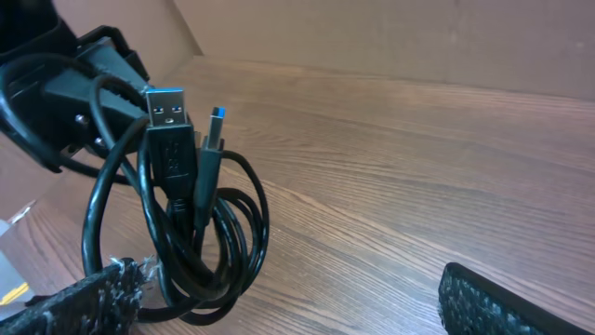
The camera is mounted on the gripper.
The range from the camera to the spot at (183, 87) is 0.994 m.
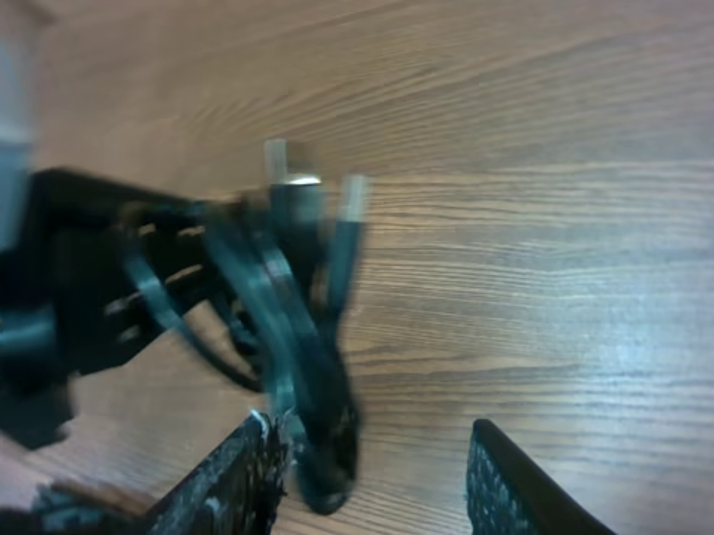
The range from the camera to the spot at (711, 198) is 0.338 m.
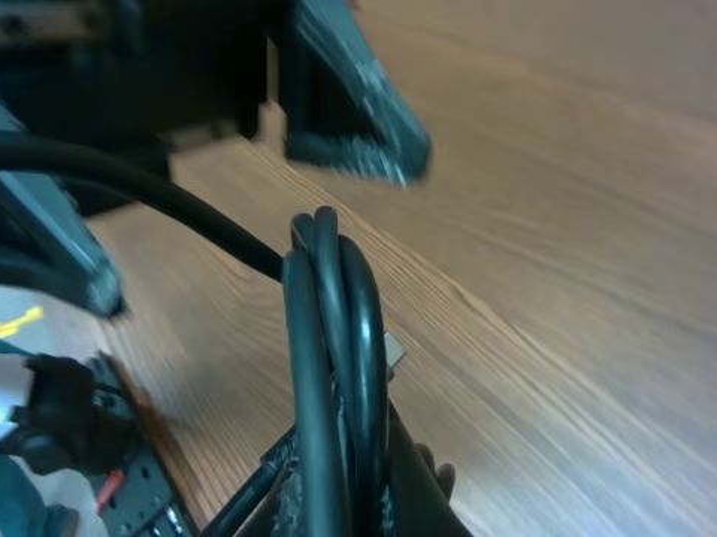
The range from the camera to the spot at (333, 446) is 0.066 m.
